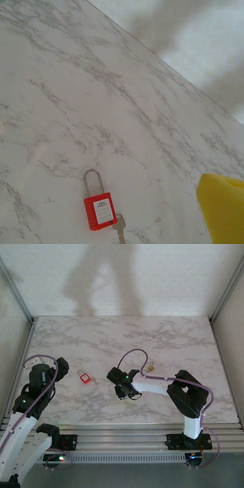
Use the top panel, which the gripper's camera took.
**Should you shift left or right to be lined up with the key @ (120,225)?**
For the key @ (120,225), it's right.

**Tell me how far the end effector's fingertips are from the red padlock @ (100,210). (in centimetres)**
21.8 cm.

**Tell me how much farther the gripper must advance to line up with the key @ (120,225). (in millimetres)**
That'd be 123 mm.

